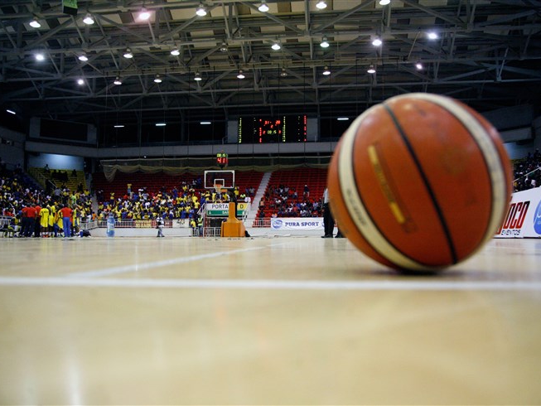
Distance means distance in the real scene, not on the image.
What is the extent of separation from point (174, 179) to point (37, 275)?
24.9 m

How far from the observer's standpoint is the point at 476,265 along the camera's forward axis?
2.19 meters

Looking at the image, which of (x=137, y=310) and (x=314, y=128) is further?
(x=314, y=128)

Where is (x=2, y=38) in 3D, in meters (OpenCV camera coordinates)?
(-10.32, -6.35, 16.54)

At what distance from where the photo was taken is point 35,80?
825 inches

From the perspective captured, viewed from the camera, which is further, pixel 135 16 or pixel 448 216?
pixel 135 16

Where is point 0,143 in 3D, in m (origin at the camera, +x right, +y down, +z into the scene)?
(-14.84, -3.26, 23.55)

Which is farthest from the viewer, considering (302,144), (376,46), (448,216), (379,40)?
(302,144)

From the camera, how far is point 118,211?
22337 millimetres

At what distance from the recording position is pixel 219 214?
58.0 ft

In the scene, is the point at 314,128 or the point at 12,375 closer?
the point at 12,375

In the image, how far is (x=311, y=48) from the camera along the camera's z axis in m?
15.9

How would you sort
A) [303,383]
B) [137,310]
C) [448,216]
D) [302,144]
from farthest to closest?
1. [302,144]
2. [448,216]
3. [137,310]
4. [303,383]

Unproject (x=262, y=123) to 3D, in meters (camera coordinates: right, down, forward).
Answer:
(-0.45, -4.31, 22.97)

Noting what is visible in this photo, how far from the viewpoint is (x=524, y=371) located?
548 millimetres

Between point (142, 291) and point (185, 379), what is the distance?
770 mm

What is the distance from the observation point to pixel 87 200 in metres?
24.3

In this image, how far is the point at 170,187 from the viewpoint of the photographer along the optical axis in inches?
1005

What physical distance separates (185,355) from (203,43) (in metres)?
16.4

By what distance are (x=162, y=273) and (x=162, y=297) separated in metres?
0.69

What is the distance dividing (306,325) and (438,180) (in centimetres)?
96

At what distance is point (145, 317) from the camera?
882mm

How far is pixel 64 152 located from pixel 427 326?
93.5 ft
